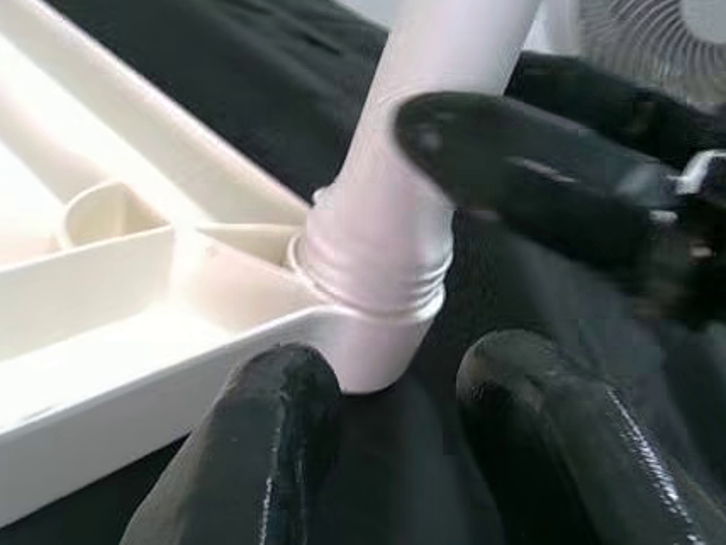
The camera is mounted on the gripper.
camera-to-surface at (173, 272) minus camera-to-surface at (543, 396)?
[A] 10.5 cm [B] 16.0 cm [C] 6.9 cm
B
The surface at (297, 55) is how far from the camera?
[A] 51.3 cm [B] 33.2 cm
A
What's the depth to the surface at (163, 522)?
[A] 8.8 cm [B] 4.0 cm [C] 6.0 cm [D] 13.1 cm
C
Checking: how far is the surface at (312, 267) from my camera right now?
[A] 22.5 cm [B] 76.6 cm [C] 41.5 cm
A
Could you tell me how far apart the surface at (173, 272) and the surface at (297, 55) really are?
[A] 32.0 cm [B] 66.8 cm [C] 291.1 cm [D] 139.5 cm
A
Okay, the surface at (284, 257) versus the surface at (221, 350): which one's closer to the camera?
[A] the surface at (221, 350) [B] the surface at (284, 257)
A
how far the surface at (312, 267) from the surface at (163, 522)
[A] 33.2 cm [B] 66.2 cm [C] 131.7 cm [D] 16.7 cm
D
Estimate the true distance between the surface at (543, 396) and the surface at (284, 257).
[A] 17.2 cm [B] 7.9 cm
A
